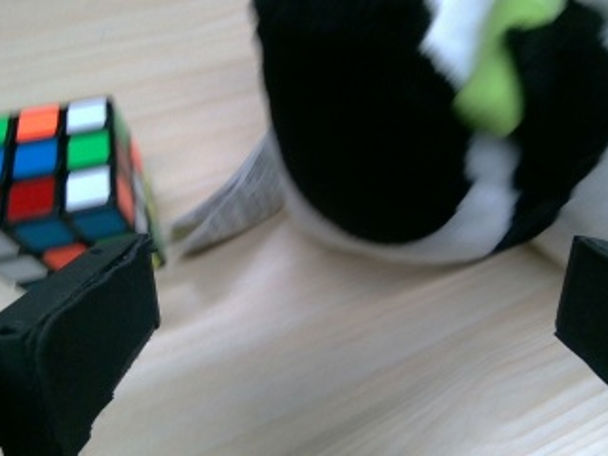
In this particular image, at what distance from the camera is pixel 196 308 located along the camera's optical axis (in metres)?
0.179

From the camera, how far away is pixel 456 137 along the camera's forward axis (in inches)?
4.78

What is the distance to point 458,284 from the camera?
0.186 metres

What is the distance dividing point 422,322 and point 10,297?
179 millimetres

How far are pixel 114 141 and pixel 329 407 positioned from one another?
0.427ft

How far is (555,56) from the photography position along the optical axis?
0.363 ft

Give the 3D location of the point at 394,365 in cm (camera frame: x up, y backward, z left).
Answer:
(-5.6, -16.6, -3.7)

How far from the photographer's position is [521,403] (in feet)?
0.518

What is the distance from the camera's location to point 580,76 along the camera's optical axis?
11.2cm

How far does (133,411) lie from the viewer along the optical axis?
158 mm

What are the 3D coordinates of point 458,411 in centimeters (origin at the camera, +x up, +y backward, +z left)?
(-7.1, -15.7, -6.0)

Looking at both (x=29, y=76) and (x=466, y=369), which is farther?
(x=29, y=76)

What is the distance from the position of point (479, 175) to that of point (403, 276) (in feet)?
0.223

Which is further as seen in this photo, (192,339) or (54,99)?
(54,99)

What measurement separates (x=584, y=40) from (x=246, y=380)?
160mm

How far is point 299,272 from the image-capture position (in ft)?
0.617

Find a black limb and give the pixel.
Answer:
[363, 122]

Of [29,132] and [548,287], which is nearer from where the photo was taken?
[29,132]
